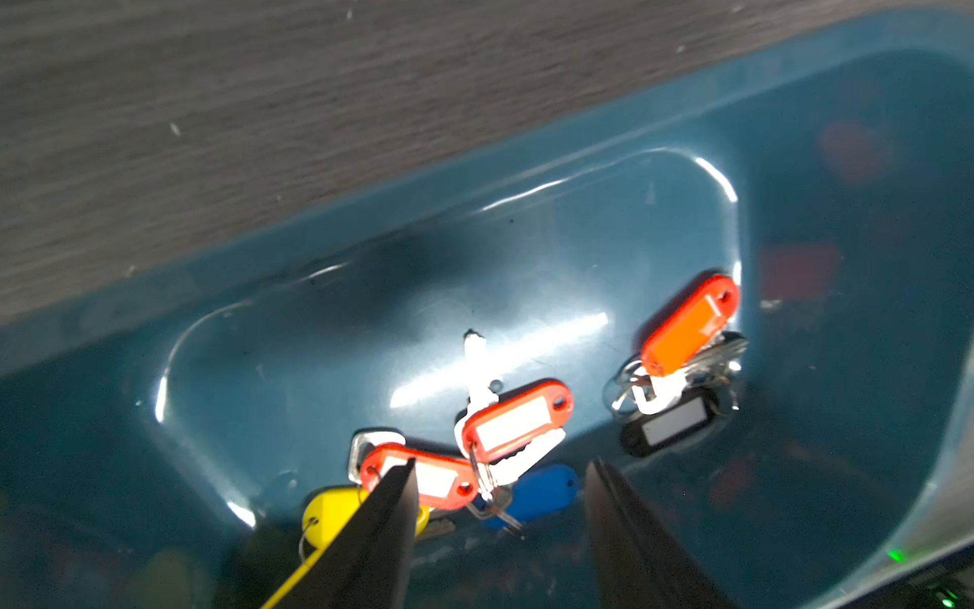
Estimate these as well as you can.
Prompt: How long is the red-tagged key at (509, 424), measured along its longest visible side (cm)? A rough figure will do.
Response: About 5 cm.

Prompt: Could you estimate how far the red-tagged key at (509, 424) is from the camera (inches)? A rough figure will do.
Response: About 5 in.

